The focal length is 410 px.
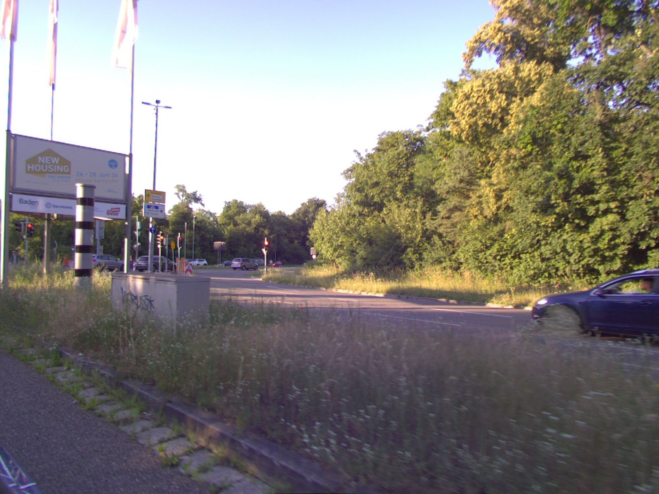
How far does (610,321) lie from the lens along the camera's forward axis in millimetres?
8373

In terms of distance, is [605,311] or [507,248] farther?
[507,248]

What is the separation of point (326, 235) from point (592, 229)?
67.8 ft

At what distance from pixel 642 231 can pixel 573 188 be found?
121 inches

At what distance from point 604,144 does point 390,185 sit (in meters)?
16.8

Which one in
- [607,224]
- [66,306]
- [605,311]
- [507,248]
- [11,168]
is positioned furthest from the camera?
[507,248]

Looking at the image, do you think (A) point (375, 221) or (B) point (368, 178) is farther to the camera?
(B) point (368, 178)

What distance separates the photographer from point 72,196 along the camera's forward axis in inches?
478

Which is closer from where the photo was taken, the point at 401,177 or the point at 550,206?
the point at 550,206

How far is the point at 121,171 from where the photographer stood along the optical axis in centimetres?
1319

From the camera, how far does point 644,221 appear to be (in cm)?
1659

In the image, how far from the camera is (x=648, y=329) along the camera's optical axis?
804cm

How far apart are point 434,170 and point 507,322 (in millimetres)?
28888

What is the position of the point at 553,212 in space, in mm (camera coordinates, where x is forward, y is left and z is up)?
(19119, -10301, 1539)

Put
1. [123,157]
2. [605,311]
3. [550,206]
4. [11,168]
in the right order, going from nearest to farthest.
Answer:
[605,311] < [11,168] < [123,157] < [550,206]

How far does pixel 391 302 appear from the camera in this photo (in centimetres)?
1645

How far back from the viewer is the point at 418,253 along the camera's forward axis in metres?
28.8

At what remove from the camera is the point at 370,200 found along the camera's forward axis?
3447 cm

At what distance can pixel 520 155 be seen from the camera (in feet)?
77.9

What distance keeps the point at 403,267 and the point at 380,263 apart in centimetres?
193

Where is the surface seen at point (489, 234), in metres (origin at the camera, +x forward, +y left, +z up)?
(23.24, -8.99, 0.65)

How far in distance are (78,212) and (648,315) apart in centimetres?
1452

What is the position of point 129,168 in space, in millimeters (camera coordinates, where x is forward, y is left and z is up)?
(13350, 6572, 2487)
